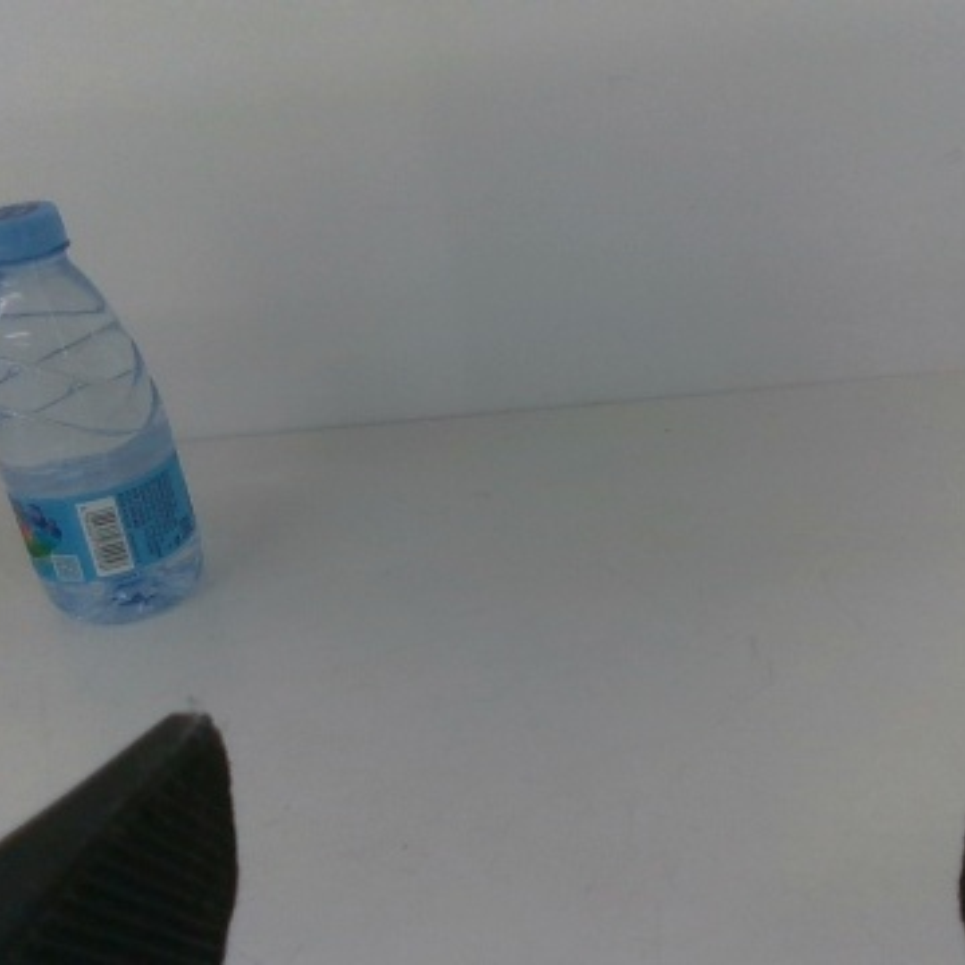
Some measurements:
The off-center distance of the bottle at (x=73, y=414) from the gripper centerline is 0.183 meters left.
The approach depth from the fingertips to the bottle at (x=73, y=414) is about 0.339 meters.
